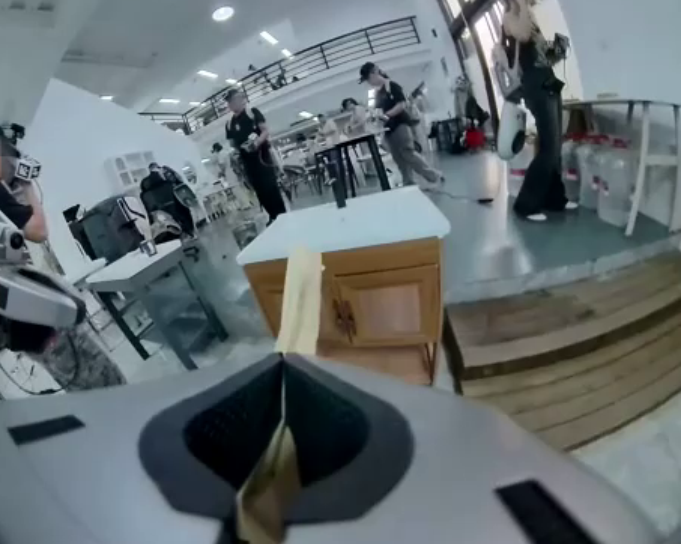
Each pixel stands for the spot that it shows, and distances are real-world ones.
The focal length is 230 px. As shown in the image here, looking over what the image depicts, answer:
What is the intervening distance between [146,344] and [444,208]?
2.88 metres

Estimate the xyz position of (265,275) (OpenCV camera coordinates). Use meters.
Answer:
(-0.228, 0.015, 0.671)

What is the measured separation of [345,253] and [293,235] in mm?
237

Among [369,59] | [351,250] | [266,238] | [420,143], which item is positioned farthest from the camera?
[369,59]

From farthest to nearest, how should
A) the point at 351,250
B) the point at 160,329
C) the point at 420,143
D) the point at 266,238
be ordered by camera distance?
the point at 420,143 > the point at 160,329 > the point at 266,238 > the point at 351,250

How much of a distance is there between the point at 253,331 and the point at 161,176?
216.7 cm

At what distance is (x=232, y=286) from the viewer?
1554 millimetres

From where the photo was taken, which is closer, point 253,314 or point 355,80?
point 253,314

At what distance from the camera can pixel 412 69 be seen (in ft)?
14.14

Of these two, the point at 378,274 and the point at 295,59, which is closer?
the point at 378,274

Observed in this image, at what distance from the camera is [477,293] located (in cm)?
108.0

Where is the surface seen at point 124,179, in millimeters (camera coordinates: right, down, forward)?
(-3532, -1473, 2474)

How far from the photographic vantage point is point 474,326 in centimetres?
96.1

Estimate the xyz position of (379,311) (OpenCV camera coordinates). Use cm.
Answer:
(11.5, 11.7, 68.3)

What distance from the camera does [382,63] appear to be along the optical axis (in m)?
4.30

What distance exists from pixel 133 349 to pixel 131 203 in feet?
5.59

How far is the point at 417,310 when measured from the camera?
66.2 cm

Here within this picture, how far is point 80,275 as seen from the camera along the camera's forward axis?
128.6cm

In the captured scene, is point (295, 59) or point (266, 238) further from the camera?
point (295, 59)

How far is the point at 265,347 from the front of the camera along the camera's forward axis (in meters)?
1.37

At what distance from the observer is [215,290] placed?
1.53 metres

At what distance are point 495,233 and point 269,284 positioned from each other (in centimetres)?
147.0

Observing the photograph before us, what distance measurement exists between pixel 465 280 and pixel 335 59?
623.4 cm
